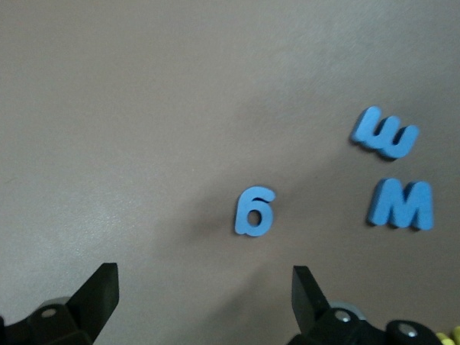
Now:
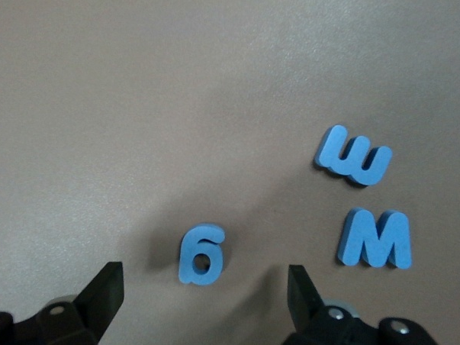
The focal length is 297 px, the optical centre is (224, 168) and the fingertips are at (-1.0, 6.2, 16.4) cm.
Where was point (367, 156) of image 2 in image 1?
[397, 133]
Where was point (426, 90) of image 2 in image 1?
[449, 80]
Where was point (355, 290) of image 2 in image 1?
[383, 248]
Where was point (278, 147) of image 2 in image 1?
[320, 125]
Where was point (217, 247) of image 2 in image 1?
[268, 205]
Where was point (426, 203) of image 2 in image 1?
[447, 175]
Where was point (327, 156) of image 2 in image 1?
[362, 133]
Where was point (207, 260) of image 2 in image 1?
[259, 215]
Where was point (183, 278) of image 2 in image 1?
[239, 230]
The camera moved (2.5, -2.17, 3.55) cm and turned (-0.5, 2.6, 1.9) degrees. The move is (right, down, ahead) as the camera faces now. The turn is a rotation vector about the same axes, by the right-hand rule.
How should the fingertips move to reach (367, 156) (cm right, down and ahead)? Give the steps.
In image 1: (397, 133)
Lens distortion: small
Without the rotation = (397, 133) rotated by (0.5, -2.6, -1.9) degrees = (378, 126)
Shift in y = 126 - 156 = -30 px
Pixels from centre = 126 - 168 = -42 px
Depth = (focal length × move down - pixels from centre × move ahead) / shift = (297 × (-2.17) - (-42) × 3.55) / (-30) = (-644.49 - (-149.1)) / (-30) = -495.39 / (-30) = 16.5 cm
Right of the camera = (x - centre x) × depth / focal length = (367 - 224) × 16.5 / 297 = 7.9 cm
Down from the camera = (y - centre y) × depth / focal length = (156 - 168) × 16.5 / 297 = -0.7 cm
From the fingertips = (right, down, depth) - fingertips = (7.9, -0.7, 16.5) - (-1.0, 6.2, 16.4) = (8.9, -6.9, 0.1) cm
Between the fingers? no
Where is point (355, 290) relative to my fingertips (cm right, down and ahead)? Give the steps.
In image 1: (383, 248)
Lens distortion: small
Without the rotation = (383, 248) rotated by (0.5, -2.6, -1.9) degrees = (368, 238)
Shift in y = 238 - 290 = -52 px
Pixels from centre = 238 - 168 = 70 px
Depth = (focal length × move down - pixels from centre × move ahead) / shift = (297 × (-2.17) - 70 × 3.55) / (-52) = (-644.49 - 248.5) / (-52) = -892.99 / (-52) = 17.2 cm
Right of the camera ≈ 7.7 cm
Down from the camera ≈ 7.2 cm
From the fingertips = (right, down, depth) - fingertips = (7.7, 7.2, 17.2) - (-1.0, 6.2, 16.4) = (8.7, 1.0, 0.8) cm
Between the fingers? no
